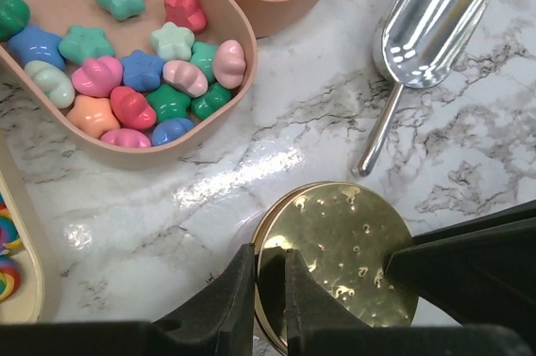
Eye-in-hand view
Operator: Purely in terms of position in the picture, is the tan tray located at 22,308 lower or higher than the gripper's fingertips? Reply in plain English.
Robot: In the picture, the tan tray located at 22,308 appears lower than the gripper's fingertips.
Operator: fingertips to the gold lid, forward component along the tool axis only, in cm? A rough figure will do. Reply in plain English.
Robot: Approx. 2 cm.
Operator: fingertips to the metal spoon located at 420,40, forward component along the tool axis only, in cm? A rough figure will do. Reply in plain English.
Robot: Approx. 17 cm.
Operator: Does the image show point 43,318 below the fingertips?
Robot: Yes.
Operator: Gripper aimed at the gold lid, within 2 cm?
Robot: no
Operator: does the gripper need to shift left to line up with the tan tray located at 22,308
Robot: yes
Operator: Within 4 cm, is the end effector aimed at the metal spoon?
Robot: no
